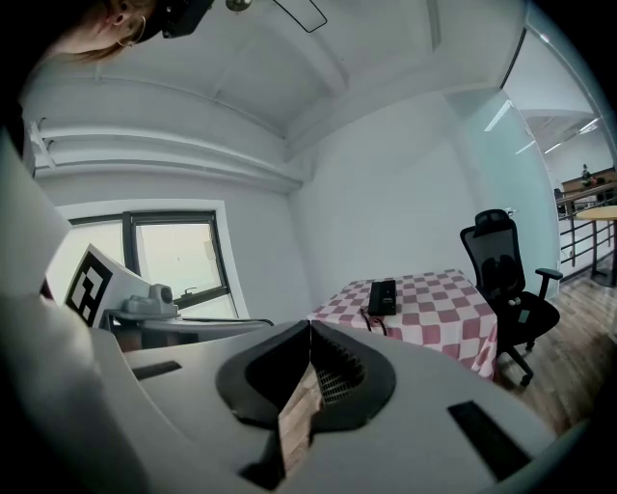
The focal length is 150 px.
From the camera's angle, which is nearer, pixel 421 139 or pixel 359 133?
pixel 421 139

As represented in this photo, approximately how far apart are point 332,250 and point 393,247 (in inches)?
20.36

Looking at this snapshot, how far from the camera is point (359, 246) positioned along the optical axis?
116.6 centimetres

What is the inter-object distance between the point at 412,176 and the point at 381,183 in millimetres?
241

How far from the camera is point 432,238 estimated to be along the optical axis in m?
0.868

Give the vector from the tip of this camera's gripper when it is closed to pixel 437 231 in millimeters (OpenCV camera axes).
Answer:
(913, -170, 739)

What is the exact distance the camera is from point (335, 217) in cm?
123.8

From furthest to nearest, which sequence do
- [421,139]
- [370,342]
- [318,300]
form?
[318,300] → [421,139] → [370,342]

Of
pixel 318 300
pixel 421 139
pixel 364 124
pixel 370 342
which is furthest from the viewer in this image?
pixel 318 300

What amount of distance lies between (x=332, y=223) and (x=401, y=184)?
64.0cm

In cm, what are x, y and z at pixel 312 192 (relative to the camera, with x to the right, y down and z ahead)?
(2.3, -51.9, 132.4)

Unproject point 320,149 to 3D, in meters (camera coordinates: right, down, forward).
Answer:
(0.097, -0.938, 1.233)

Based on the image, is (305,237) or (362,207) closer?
(362,207)

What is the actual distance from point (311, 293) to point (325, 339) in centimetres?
143.5

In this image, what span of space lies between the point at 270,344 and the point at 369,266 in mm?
1188

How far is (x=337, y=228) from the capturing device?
1.236 metres

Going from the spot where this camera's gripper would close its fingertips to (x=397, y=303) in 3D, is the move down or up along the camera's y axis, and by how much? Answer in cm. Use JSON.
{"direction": "down", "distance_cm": 18.7}

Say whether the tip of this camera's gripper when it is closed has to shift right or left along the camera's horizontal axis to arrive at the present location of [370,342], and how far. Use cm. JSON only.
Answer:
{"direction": "right", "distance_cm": 4.0}

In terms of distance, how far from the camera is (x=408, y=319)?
1.386ft

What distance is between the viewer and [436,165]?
2.562ft

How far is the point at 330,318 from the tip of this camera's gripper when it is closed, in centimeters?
55.4

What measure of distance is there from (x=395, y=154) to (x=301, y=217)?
99.0 centimetres

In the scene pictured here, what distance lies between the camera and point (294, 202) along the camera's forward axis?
1442 millimetres

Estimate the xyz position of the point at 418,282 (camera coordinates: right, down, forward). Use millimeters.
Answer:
(579, 186, 663)

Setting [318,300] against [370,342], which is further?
[318,300]

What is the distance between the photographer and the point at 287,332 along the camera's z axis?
87 mm

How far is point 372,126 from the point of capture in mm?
964
